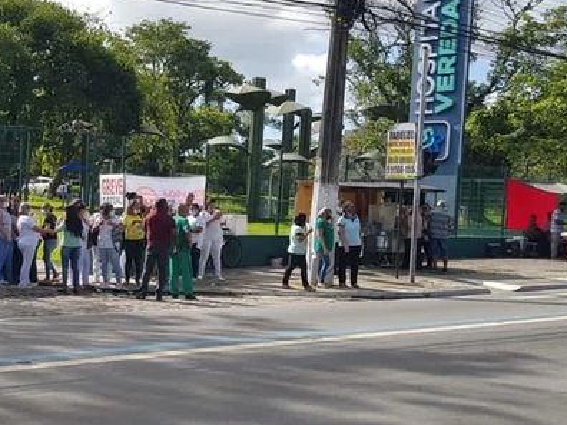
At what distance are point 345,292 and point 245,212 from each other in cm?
840

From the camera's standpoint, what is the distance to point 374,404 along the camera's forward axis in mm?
8278

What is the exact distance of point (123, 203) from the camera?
19798mm

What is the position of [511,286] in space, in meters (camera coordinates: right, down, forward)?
(5.04, 1.66, 21.81)

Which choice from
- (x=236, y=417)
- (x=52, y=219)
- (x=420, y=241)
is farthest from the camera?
(x=420, y=241)

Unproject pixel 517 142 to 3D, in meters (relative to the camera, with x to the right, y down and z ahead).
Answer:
(10.39, -3.11, 44.10)

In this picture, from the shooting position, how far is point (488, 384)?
952 cm

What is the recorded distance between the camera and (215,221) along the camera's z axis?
19.5 meters

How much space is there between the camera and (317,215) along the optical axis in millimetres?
19548

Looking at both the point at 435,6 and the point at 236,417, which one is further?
the point at 435,6

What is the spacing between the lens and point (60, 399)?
7.80 metres

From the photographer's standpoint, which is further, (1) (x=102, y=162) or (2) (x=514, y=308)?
(1) (x=102, y=162)

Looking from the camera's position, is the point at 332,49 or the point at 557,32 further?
the point at 557,32

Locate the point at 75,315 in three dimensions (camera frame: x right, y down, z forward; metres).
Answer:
(-3.03, 1.50, 13.87)

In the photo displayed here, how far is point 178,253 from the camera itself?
55.5ft

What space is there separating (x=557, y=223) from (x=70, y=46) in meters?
32.4

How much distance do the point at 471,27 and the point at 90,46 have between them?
29675 millimetres

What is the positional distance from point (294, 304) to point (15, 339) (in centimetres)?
685

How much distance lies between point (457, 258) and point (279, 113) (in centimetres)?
2340

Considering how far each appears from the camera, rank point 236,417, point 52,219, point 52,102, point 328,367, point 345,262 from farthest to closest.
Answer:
point 52,102 → point 345,262 → point 52,219 → point 328,367 → point 236,417

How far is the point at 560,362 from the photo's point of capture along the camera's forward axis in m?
11.0

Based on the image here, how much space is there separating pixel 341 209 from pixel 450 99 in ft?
34.9

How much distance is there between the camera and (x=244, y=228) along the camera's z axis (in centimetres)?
2321
